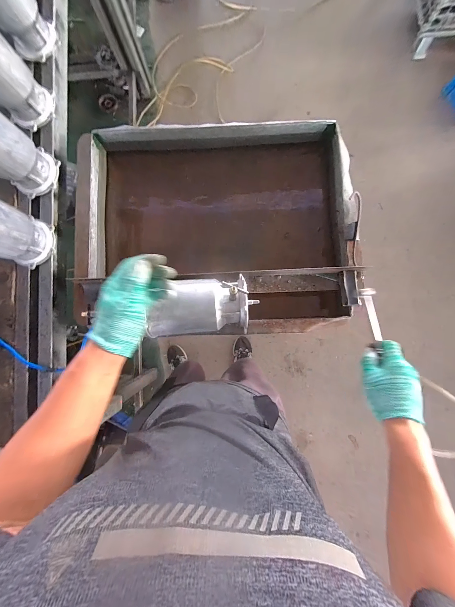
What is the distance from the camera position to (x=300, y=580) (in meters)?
0.163

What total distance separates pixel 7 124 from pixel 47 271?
0.331 meters

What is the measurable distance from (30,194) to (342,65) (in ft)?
6.898

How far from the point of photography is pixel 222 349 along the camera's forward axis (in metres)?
1.455

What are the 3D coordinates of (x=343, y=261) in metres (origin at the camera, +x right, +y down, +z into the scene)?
(0.318, -0.115, 0.637)

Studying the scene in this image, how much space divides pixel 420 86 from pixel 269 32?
1.099 metres

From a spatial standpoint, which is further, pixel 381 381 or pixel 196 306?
pixel 196 306

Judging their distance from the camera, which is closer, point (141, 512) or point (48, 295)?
point (141, 512)

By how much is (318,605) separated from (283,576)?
0.079ft

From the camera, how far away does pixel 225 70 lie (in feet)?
5.069

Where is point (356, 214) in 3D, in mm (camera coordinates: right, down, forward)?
(352, -244, 634)

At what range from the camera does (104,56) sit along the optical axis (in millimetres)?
1358

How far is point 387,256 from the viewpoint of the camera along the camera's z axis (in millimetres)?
1451

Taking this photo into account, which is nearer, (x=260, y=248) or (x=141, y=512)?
(x=141, y=512)

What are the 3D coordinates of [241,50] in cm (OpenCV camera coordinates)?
(9.5, -168.7, 155.1)

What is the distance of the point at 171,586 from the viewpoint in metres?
0.151

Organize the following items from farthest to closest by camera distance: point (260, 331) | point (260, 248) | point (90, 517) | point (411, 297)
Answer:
1. point (411, 297)
2. point (260, 248)
3. point (260, 331)
4. point (90, 517)

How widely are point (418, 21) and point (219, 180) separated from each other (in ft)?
6.320

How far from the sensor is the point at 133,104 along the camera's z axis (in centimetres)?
137.1

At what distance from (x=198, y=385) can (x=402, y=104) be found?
7.608 feet

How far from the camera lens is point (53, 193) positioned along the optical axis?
0.646 m

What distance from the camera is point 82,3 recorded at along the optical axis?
1.463 meters

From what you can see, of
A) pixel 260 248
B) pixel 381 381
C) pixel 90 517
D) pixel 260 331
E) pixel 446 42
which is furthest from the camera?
pixel 446 42
